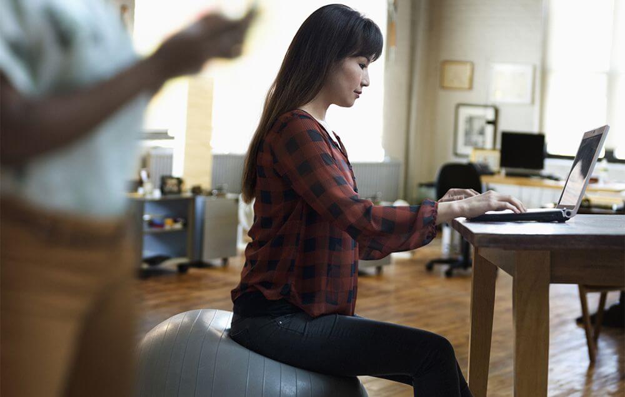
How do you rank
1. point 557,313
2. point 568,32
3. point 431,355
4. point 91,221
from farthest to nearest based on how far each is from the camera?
1. point 568,32
2. point 557,313
3. point 431,355
4. point 91,221

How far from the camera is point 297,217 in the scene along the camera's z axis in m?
1.61

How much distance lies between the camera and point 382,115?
9.05 metres

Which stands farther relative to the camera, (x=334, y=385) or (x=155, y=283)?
(x=155, y=283)

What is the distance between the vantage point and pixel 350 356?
1.56 m

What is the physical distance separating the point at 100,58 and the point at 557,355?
12.3ft

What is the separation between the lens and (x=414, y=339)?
1549 mm

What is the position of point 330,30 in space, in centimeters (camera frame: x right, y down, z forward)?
(4, -36, 162)

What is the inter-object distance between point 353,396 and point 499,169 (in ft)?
18.7

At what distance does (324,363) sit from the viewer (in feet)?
5.20

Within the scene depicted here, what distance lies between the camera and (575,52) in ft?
28.7

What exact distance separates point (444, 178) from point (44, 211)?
5.65m

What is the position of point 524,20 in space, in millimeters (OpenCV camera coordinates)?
(2503, -2111, 8859)

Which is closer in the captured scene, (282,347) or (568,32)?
(282,347)

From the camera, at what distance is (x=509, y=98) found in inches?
351

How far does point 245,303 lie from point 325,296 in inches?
7.3

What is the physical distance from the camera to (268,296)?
62.7 inches

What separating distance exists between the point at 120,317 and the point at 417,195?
907cm

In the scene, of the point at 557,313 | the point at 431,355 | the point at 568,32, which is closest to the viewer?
the point at 431,355

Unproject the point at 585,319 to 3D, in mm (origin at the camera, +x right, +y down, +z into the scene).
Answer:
(1366, 604, 3740)

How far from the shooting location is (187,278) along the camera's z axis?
538 centimetres

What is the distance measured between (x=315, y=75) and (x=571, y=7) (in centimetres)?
791

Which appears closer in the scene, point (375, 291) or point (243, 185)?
point (243, 185)
